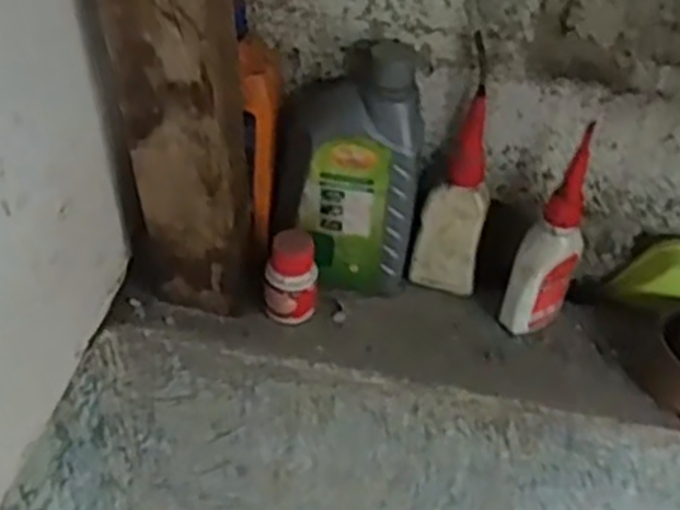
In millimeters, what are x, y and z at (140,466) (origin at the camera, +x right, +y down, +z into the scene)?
(-185, 197, 801)

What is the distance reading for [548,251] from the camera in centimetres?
66.0

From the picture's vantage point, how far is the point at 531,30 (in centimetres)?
61.6

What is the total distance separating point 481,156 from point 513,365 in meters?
0.17

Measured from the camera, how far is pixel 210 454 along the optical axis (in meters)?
0.78

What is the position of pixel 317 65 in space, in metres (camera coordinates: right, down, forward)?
(-0.017, -0.146, 0.665)

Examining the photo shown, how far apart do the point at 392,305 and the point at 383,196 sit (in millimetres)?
112

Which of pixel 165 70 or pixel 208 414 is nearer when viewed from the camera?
pixel 165 70

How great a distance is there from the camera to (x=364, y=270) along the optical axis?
711 millimetres

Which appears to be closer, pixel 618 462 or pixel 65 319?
pixel 65 319

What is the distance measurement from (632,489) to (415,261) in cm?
25.2

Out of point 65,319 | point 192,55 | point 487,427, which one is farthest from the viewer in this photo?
point 487,427

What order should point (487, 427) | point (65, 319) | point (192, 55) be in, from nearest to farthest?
point (192, 55) < point (65, 319) < point (487, 427)

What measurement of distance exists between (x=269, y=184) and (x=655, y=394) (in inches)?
13.54

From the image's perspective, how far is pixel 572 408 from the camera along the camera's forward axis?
65.5 cm

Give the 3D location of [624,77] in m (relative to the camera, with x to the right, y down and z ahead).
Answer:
(0.207, -0.129, 0.628)

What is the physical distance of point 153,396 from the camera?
0.73 m

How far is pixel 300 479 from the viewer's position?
77.0 cm

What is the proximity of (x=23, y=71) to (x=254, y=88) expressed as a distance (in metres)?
0.19

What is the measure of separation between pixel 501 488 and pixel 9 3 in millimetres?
524

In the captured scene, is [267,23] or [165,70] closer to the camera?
[165,70]

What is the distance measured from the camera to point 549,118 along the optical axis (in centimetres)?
65.7

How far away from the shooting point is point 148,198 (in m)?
0.62
